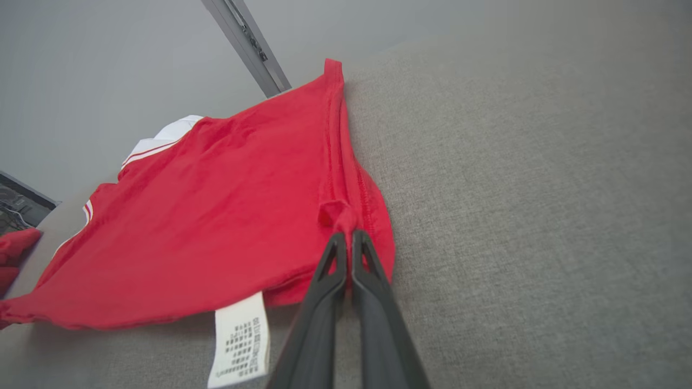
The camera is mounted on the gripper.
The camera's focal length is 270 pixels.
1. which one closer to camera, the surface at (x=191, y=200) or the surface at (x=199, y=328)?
The surface at (x=199, y=328)
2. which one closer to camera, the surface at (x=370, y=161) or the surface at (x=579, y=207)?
The surface at (x=579, y=207)
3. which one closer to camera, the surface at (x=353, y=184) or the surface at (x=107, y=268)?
The surface at (x=353, y=184)
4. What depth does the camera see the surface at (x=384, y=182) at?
Approximately 19.4 cm
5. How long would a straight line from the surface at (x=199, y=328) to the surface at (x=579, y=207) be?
Approximately 24.4 cm
